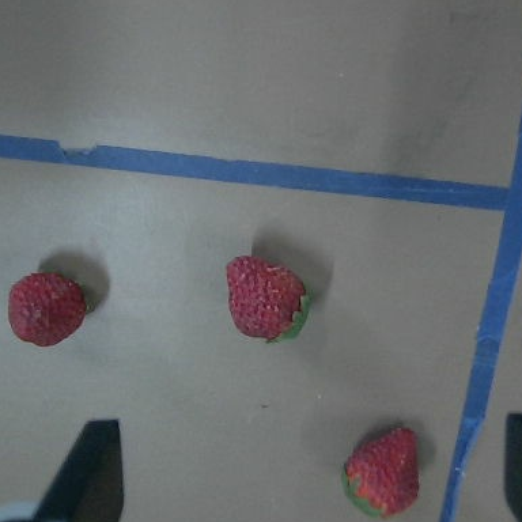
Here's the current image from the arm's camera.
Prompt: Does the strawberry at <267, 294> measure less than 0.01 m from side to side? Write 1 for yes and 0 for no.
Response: 0

